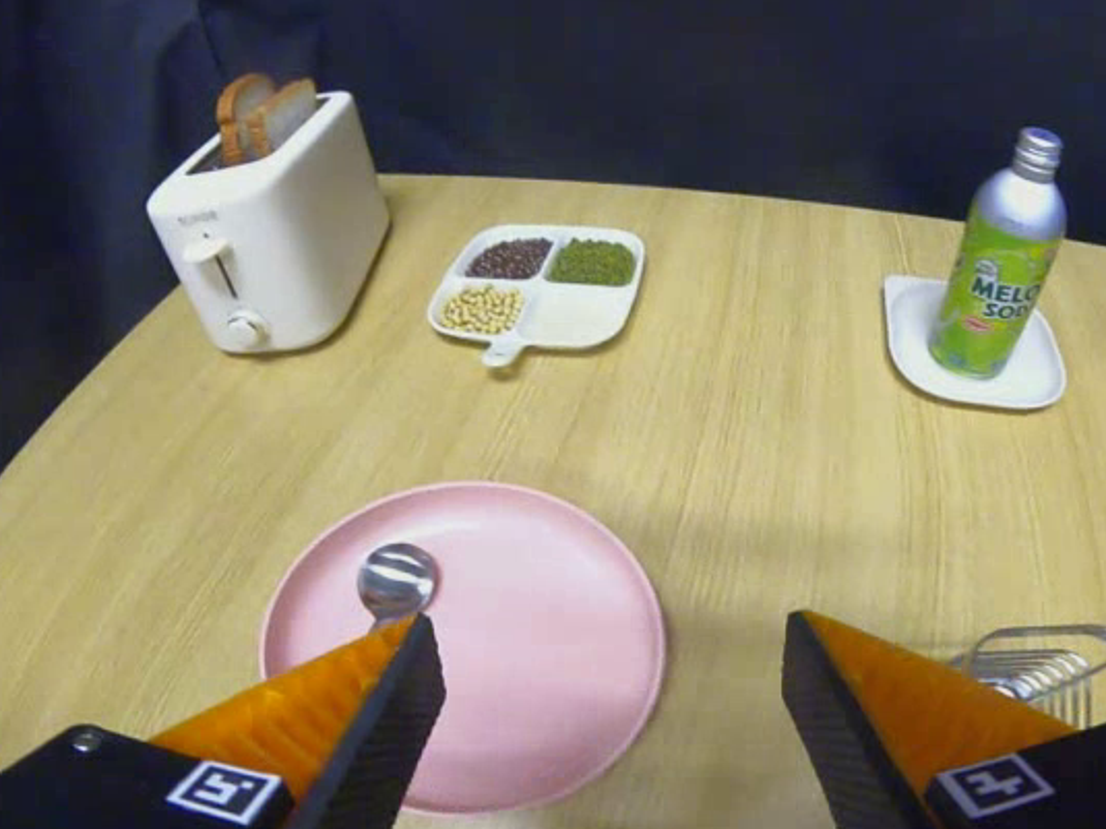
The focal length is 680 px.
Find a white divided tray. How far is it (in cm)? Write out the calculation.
Pixel: (588, 315)
Edges: (435, 295), (637, 295)
Size in pixels = 637 - 435 = 202 px
Real size ≈ 16.0 cm
Distance = focal length * real size / size in pixels = 680 * 16.0 / 202 = 53.9 cm
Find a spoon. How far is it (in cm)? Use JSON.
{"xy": [397, 579], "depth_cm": 32.0}
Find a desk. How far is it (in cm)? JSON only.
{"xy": [763, 455], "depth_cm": 39.6}
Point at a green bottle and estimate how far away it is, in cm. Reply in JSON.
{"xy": [1001, 259], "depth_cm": 35.3}
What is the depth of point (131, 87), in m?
0.69
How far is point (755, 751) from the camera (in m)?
0.25
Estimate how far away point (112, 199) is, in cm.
75.5
